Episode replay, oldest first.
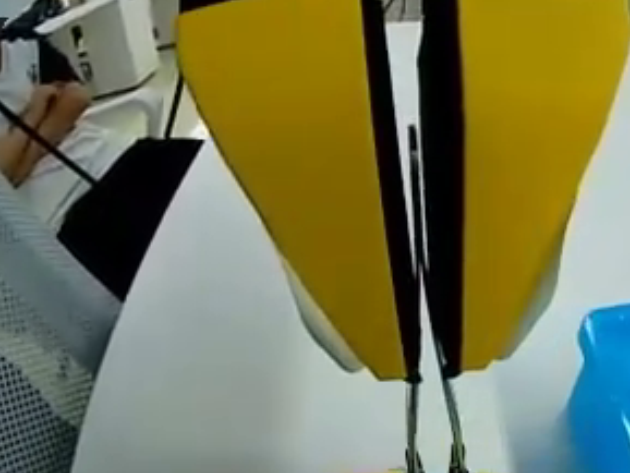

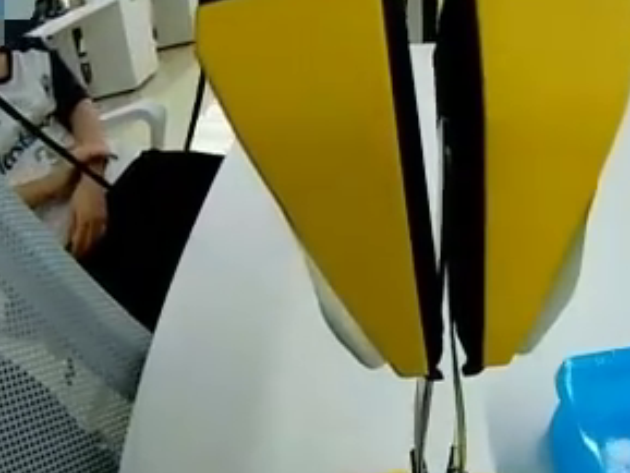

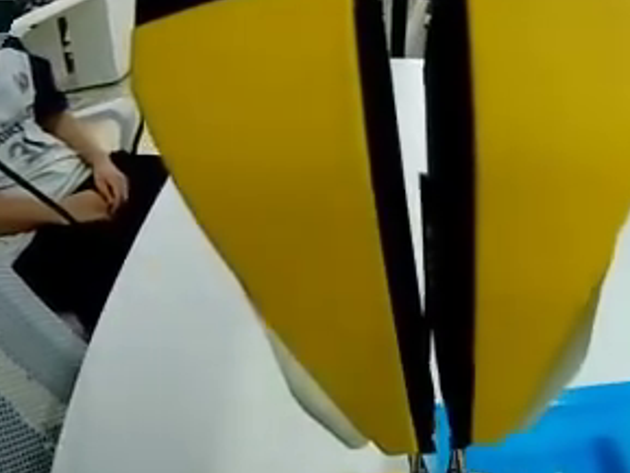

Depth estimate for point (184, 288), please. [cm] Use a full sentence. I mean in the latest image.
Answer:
From where the picture was taken, point (184, 288) is about 33.0 cm away.
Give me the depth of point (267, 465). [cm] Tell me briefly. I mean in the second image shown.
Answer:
By my estimate, point (267, 465) is 20.9 cm from the camera.
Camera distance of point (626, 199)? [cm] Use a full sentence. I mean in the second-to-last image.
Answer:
From where the picture was taken, point (626, 199) is about 32.4 cm away.
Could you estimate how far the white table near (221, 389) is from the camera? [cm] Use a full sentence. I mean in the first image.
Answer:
From the lens, the white table near (221, 389) is about 20.3 cm away.
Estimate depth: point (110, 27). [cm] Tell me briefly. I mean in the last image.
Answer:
Point (110, 27) has a depth from the camera of 281.9 cm.
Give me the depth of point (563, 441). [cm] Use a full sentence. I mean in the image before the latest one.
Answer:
The estimated depth of point (563, 441) from the camera is 16.6 cm.
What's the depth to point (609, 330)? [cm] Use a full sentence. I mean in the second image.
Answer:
Seen from the camera, point (609, 330) lies at a depth of 23.0 cm.
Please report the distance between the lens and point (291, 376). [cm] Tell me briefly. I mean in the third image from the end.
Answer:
The camera's distance to point (291, 376) comes out to 20.3 cm.
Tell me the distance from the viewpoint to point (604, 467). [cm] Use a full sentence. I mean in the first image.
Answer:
The estimated depth of point (604, 467) from the camera is 12.0 cm.
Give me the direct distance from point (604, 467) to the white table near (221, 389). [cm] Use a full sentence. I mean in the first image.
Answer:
The distance separating point (604, 467) and the white table near (221, 389) is roughly 16.4 cm.
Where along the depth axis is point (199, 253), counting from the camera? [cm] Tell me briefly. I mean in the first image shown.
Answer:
The distance between the lens and point (199, 253) is 28.2 cm.
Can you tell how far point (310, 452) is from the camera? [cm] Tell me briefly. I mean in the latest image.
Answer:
By my estimate, point (310, 452) is 22.6 cm from the camera.
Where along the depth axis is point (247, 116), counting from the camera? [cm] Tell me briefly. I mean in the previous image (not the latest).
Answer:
The z-distance from the camera to point (247, 116) is 4.8 cm.
